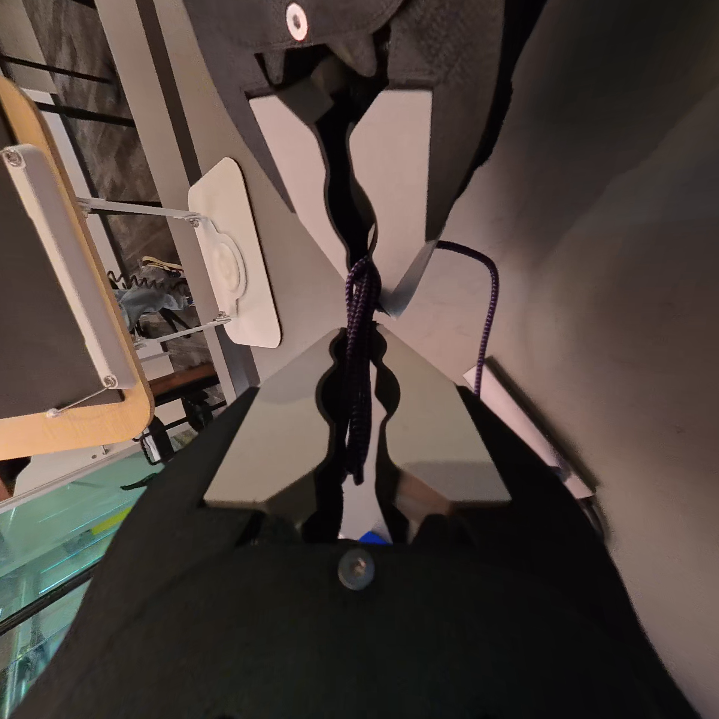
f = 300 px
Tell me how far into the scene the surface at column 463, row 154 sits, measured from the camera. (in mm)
76
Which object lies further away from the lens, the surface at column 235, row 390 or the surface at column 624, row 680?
surface at column 235, row 390
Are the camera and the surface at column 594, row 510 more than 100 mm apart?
yep
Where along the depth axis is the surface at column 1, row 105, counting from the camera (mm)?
240
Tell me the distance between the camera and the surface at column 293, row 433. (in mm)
79
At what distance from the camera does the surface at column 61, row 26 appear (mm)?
2532
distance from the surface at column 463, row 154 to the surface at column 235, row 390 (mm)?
574
